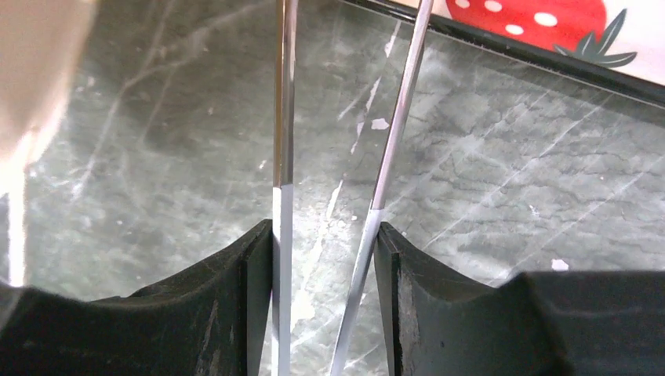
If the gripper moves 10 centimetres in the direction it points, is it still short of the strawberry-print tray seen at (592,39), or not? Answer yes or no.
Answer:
No
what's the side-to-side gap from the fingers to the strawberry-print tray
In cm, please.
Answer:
Right: 11.1 centimetres
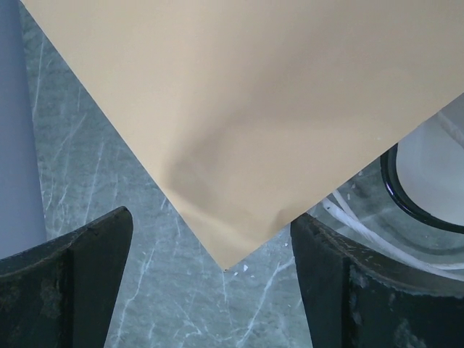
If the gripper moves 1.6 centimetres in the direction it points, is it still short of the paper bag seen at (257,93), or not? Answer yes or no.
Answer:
Yes
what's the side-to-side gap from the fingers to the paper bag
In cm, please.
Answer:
Right: 2.0 centimetres
